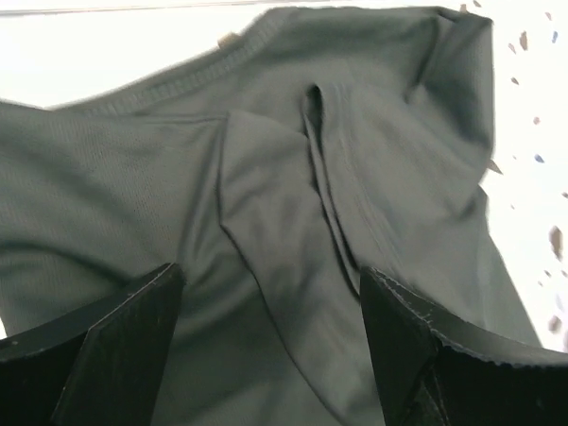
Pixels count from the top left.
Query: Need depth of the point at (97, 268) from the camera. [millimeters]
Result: 140
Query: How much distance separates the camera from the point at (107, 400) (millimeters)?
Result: 87
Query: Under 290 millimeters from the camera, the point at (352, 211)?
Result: yes
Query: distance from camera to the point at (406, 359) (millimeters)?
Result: 92
